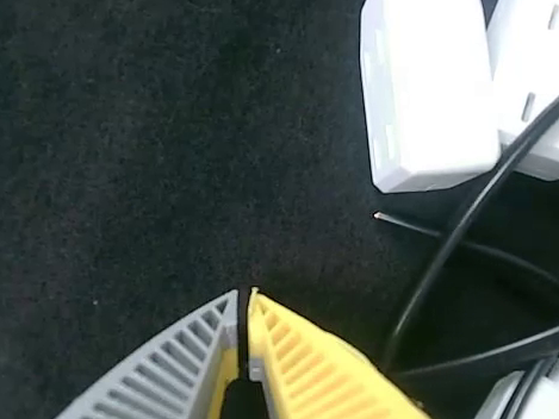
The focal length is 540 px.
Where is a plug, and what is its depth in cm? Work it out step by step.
Position in the image: (424, 63)
Endpoints: (362, 72), (487, 59)
Size in pixels = sqrt((487 - 362)^2 + (72 - 59)^2) = 126 px
True size ≈ 2.6 cm
Distance = focal length * true size / size in pixels = 540 * 2.6 / 126 = 11.1 cm
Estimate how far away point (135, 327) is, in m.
0.126
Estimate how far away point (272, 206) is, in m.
0.129
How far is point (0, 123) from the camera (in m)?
0.127
